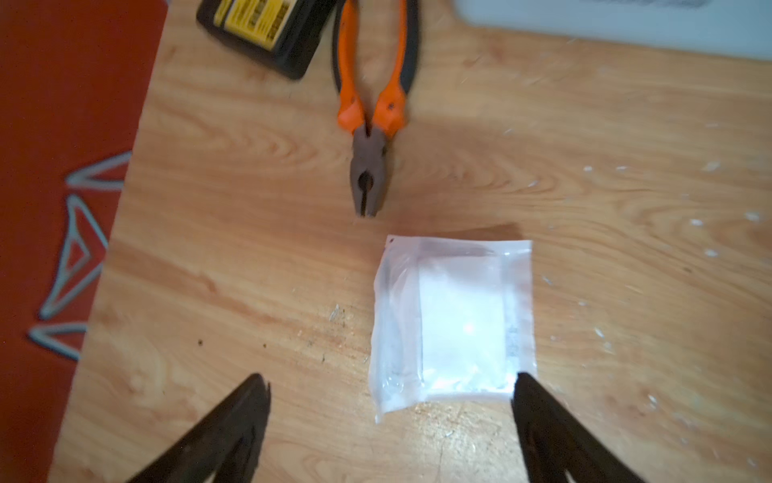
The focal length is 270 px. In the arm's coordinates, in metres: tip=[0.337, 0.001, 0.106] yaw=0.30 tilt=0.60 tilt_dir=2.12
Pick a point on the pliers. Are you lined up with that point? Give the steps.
Pliers: pixel (371, 136)
Where the gripper would land, going straight down: (411, 334)
Offset right in the picture ≈ -0.025 m
Offset up in the picture ≈ 0.121 m
Picture right, in the arm's axes = (cos(yaw), sin(yaw)) = (cos(0.30), sin(0.30)) = (0.955, 0.296)
Picture up, in the arm's axes = (-sin(yaw), cos(yaw)) = (-0.296, 0.955)
Move = offset right × picture right + offset up × picture up = -0.025 × (0.955, 0.296) + 0.121 × (-0.296, 0.955) = (-0.060, 0.108) m
New position = tip + move = (0.337, 0.001) + (-0.060, 0.108) = (0.277, 0.109) m
Distance to move = √((-0.060)² + 0.108²) = 0.124 m
Lined up (within 0.02 m)? 0.124 ≥ 0.02, so no
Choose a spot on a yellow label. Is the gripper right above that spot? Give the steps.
Yellow label: pixel (255, 21)
Where the gripper would land, going straight down: (411, 334)
Offset right in the picture ≈ -0.108 m
Offset up in the picture ≈ 0.203 m
Picture right, in the arm's axes = (cos(yaw), sin(yaw)) = (cos(0.30), sin(0.30)) = (0.955, 0.296)
Picture up, in the arm's axes = (-sin(yaw), cos(yaw)) = (-0.296, 0.955)
Move = offset right × picture right + offset up × picture up = -0.108 × (0.955, 0.296) + 0.203 × (-0.296, 0.955) = (-0.163, 0.162) m
New position = tip + move = (0.337, 0.001) + (-0.163, 0.162) = (0.174, 0.163) m
Distance to move = √((-0.163)² + 0.162²) = 0.230 m
Lined up (within 0.02 m)? 0.230 ≥ 0.02, so no
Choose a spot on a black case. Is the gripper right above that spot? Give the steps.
Black case: pixel (290, 56)
Where the gripper would land, going straight down: (411, 334)
Offset right in the picture ≈ -0.084 m
Offset up in the picture ≈ 0.180 m
Picture right, in the arm's axes = (cos(yaw), sin(yaw)) = (cos(0.30), sin(0.30)) = (0.955, 0.296)
Picture up, in the arm's axes = (-sin(yaw), cos(yaw)) = (-0.296, 0.955)
Move = offset right × picture right + offset up × picture up = -0.084 × (0.955, 0.296) + 0.180 × (-0.296, 0.955) = (-0.134, 0.147) m
New position = tip + move = (0.337, 0.001) + (-0.134, 0.147) = (0.203, 0.148) m
Distance to move = √((-0.134)² + 0.147²) = 0.199 m
Lined up (within 0.02 m)? 0.199 ≥ 0.02, so no
